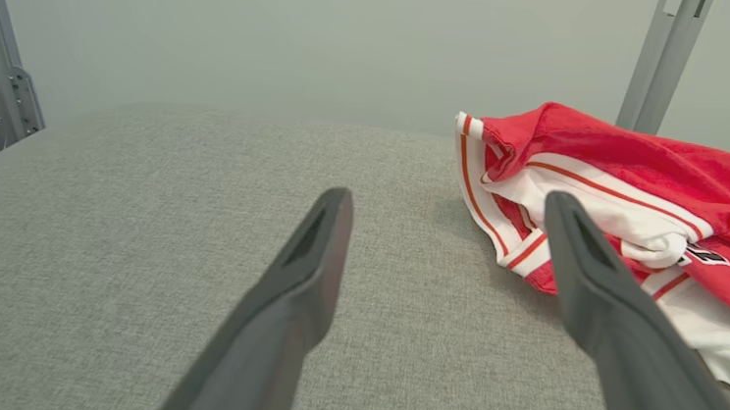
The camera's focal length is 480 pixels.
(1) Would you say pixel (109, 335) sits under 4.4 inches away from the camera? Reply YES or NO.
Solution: NO
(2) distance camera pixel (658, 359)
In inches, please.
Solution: That's 2.5 inches.
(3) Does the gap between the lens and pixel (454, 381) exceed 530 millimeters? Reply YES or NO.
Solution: NO
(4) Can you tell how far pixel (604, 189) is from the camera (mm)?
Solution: 282 millimeters from the camera.
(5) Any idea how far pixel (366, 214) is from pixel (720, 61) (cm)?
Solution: 63.1 centimeters
